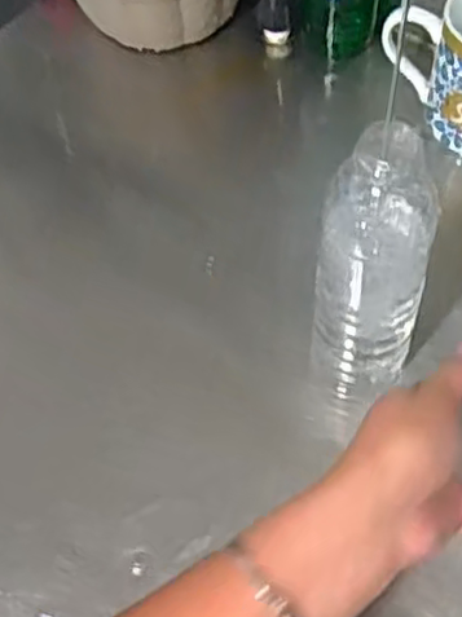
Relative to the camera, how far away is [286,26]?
2.386 feet

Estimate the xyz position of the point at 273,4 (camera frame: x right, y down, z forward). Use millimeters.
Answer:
(35, -248, 709)

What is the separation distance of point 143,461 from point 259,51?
1.251 ft

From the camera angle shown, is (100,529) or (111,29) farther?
(111,29)

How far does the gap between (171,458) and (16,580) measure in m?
0.12

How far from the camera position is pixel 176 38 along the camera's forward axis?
2.393ft

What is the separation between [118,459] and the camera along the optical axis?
57.8cm

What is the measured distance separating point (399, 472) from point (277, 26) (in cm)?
47.8

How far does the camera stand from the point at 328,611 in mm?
341

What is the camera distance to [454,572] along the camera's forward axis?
0.50 m

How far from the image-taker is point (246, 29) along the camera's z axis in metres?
0.75

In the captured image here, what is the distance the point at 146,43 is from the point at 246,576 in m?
0.52

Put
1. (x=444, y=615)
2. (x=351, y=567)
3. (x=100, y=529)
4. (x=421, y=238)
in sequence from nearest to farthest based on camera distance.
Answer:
1. (x=351, y=567)
2. (x=444, y=615)
3. (x=100, y=529)
4. (x=421, y=238)

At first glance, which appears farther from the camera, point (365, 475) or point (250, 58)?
point (250, 58)

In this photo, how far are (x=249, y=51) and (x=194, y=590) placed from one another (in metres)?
0.54

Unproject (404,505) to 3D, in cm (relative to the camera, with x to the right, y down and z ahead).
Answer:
(7.3, 8.2, 35.7)

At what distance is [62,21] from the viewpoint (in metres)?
0.77

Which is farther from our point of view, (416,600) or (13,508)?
(13,508)

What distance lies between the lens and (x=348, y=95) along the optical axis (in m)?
0.75

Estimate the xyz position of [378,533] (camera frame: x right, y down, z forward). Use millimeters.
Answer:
(61, 93, 350)

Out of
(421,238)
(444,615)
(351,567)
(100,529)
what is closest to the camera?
(351,567)

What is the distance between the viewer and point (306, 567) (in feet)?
1.12
